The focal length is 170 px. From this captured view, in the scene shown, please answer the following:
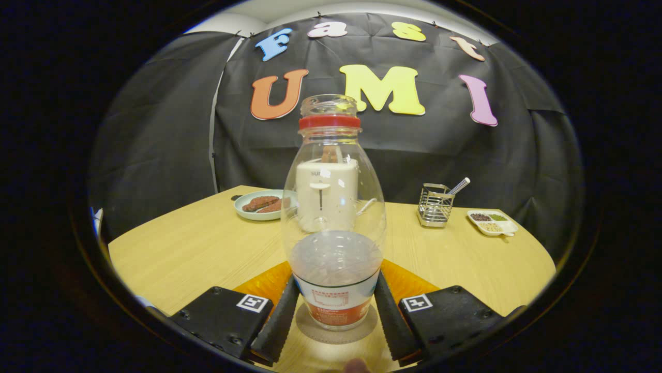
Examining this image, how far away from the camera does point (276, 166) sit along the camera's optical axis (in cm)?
72.3

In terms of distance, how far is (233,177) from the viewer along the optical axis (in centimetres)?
83.3

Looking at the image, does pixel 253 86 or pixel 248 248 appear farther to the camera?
pixel 253 86

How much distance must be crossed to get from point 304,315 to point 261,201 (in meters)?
0.403

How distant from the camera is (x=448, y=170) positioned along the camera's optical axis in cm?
54.1

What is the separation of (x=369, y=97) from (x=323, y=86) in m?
0.211

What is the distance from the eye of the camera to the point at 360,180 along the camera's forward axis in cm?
8.8

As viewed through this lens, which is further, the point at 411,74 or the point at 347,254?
the point at 411,74

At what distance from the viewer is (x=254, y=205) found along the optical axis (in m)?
0.444

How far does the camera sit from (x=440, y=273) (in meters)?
0.198

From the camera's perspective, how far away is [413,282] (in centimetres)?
9.4

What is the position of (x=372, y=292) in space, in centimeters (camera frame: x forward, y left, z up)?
(10.7, -2.8, -8.8)

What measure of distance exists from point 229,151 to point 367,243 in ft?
3.215

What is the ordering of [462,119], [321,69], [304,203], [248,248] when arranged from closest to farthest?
[304,203], [248,248], [462,119], [321,69]

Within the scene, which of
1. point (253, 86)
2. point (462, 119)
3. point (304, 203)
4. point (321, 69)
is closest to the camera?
point (304, 203)

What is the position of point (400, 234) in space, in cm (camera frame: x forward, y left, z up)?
(30.9, -12.7, -9.5)

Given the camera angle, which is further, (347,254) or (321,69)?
(321,69)

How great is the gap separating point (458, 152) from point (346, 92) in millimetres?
517

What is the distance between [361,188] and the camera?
0.291 ft

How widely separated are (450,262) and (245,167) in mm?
926

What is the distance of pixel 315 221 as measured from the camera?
8.7cm

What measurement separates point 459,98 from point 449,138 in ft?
0.765

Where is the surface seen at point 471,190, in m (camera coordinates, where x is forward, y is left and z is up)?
(0.530, -0.550, 0.012)
